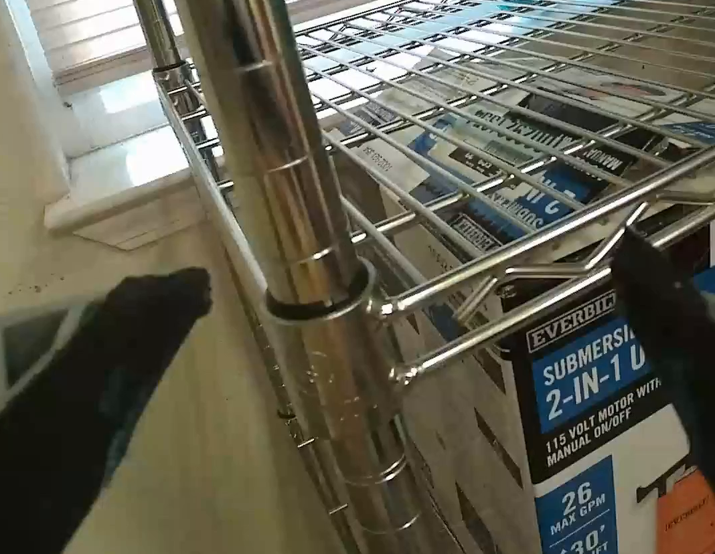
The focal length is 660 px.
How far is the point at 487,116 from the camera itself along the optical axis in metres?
0.329

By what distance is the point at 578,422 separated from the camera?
305 millimetres

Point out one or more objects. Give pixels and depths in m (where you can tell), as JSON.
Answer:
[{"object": "wire rack", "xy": [670, 53]}, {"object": "carton", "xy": [652, 461], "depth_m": 0.342}]

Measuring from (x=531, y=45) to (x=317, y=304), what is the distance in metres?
0.310

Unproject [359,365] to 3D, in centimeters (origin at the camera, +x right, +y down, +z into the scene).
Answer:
(0.0, 2.4, 18.0)

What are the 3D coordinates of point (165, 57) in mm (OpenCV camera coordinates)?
(-163, -176, 521)

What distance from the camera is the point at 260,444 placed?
0.820m

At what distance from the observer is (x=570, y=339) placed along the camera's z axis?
0.922ft

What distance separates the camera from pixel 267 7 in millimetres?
138

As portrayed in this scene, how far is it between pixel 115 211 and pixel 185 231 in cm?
7.3

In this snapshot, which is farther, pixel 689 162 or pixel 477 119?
pixel 477 119

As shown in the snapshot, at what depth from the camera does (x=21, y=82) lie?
568 millimetres

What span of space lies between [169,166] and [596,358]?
475mm

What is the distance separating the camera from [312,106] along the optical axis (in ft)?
0.505

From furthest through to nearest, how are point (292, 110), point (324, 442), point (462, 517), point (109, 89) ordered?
point (109, 89)
point (462, 517)
point (324, 442)
point (292, 110)

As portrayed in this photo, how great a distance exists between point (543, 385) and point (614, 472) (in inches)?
3.36

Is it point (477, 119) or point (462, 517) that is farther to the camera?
point (462, 517)

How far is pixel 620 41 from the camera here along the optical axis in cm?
37.4
